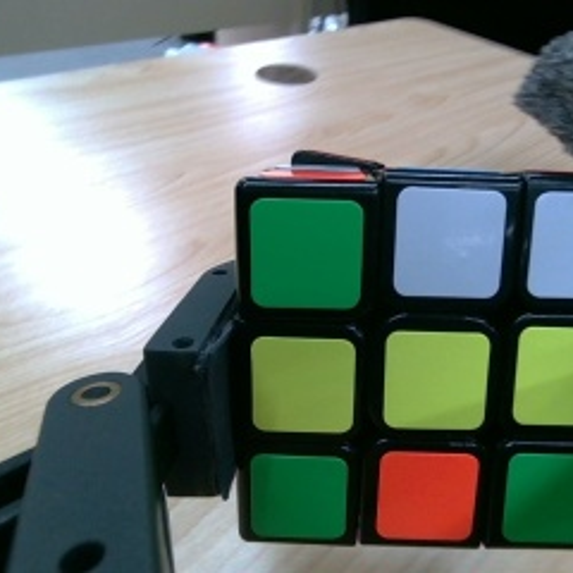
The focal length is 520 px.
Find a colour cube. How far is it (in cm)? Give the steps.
Position in the image: (440, 282)
Edges: (434, 542), (445, 169)
Span in the image = √((445 − 434)² + (542 − 169)²) = 373 px
Real span ≈ 6.2 cm
Depth = focal length × real span ÷ span in the image = 520 × 6.2 ÷ 373 = 8.6 cm
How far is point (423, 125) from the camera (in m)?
0.36
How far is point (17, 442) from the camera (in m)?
0.16
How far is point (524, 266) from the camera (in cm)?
7.8
